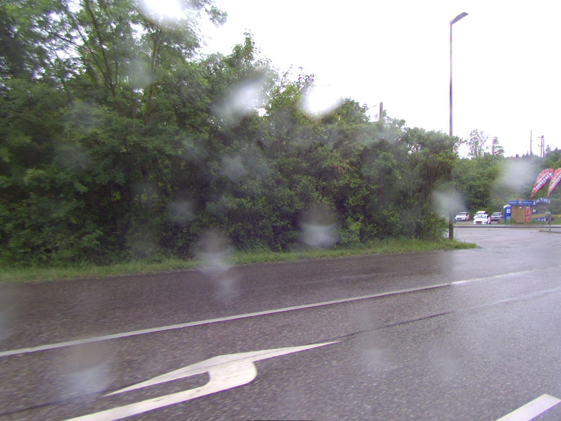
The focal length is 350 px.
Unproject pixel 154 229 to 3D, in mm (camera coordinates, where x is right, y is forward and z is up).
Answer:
(-3764, 10321, -563)

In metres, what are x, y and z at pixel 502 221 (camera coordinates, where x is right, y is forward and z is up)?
(24.13, 37.39, -1.18)

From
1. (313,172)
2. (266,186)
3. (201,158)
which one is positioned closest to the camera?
(201,158)

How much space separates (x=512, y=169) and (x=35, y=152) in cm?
7335

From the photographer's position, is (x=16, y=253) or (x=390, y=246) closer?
(x=16, y=253)

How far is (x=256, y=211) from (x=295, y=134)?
9.74 feet

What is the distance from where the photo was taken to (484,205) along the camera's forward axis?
61921 mm

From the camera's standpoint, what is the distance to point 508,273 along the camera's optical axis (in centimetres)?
785

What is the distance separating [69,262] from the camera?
867cm

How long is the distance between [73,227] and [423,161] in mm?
13243

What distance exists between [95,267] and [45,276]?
1.00 m

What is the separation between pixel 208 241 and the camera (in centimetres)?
1074

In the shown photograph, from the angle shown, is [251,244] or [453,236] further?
[453,236]

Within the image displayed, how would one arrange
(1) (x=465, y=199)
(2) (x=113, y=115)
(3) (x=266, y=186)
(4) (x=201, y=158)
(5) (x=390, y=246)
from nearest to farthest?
(2) (x=113, y=115)
(4) (x=201, y=158)
(5) (x=390, y=246)
(3) (x=266, y=186)
(1) (x=465, y=199)

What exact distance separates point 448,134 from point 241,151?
9.98 meters

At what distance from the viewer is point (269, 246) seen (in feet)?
39.0

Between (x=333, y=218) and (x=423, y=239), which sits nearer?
(x=423, y=239)

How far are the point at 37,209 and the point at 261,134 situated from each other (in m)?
6.93

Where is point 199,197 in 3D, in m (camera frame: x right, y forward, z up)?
(-2.68, 11.47, 0.42)

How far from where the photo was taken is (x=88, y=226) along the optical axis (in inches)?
363

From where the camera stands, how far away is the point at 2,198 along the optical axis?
8.24m

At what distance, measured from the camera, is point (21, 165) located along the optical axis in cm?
861

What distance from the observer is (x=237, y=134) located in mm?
12361
